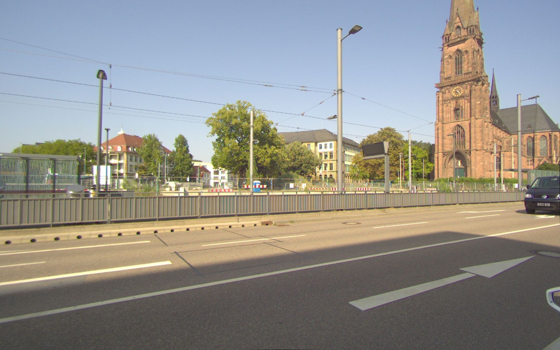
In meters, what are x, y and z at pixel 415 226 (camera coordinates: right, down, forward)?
(4.31, 1.55, 9.28)

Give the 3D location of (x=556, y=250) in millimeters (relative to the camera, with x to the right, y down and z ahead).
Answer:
(5827, 1510, 6112)

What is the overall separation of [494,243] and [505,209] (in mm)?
11584

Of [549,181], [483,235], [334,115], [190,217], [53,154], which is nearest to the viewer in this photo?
[483,235]

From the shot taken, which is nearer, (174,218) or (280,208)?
(174,218)

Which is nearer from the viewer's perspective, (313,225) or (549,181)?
(313,225)

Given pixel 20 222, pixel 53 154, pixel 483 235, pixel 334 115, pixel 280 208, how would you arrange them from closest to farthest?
pixel 483 235, pixel 20 222, pixel 280 208, pixel 334 115, pixel 53 154

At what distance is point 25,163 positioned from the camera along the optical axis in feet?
53.1

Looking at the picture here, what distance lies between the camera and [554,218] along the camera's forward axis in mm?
11558

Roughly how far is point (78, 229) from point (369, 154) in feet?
46.4

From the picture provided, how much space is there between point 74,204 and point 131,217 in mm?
1706

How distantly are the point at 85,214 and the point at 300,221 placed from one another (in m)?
7.27

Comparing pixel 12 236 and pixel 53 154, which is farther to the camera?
pixel 53 154

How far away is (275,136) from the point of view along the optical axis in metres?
75.7

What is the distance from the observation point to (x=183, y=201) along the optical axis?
10240 mm

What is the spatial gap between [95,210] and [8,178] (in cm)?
1167

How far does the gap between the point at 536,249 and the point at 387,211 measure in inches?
343

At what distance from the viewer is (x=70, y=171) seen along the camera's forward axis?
17380 mm

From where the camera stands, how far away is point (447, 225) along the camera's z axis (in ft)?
31.3

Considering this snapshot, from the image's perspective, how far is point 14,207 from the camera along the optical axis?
7931 mm

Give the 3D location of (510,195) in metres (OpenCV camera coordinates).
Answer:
(18.55, 1.45, 23.36)

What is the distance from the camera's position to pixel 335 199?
1388 centimetres

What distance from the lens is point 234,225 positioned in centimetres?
1024
